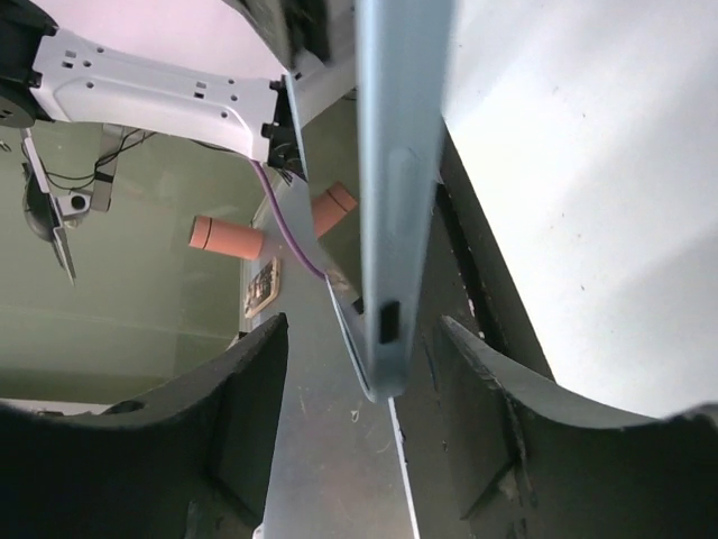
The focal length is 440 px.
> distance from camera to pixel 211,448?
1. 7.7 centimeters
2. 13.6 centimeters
1. 7.7 centimeters
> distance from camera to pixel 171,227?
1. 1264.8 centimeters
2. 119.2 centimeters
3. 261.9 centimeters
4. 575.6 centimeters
2. 119.2 centimeters
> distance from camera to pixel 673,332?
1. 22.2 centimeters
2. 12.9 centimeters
1. 22.2 centimeters
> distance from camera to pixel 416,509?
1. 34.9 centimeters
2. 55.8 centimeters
1. 34.9 centimeters
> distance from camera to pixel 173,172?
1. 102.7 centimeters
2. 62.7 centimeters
1. 102.7 centimeters
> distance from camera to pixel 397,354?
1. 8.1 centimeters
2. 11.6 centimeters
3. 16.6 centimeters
2. 11.6 centimeters
